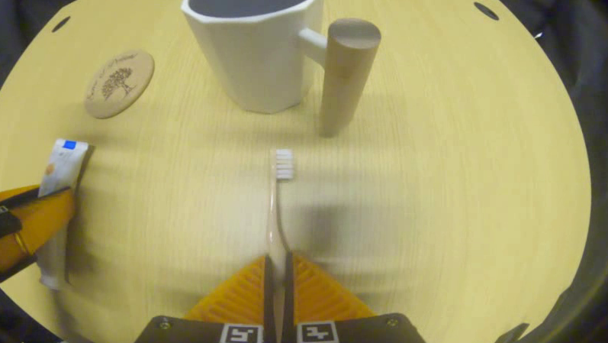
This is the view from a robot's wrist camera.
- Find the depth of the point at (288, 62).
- 5 in
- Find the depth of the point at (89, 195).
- 7 in
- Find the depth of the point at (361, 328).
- 3 in
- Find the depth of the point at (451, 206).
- 7 in
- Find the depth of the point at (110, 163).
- 7 in
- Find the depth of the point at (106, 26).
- 9 in
